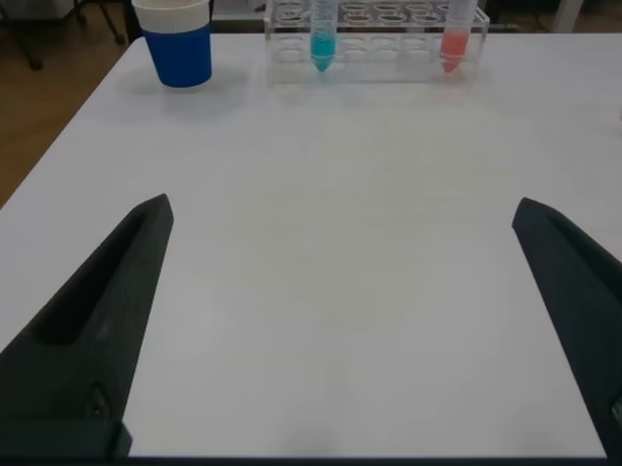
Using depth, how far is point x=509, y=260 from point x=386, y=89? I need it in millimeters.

263

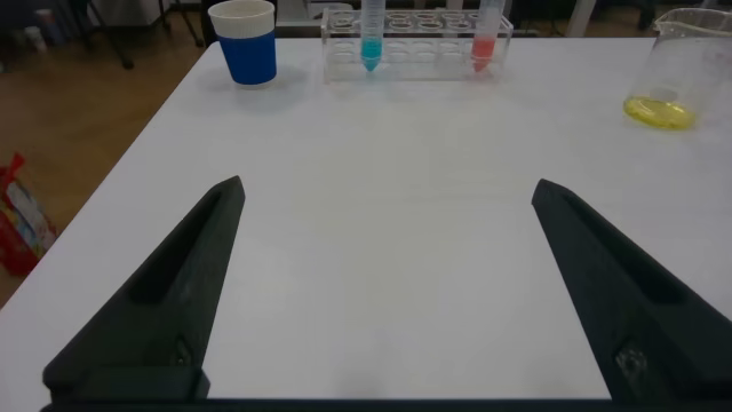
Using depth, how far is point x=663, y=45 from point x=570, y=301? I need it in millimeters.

312

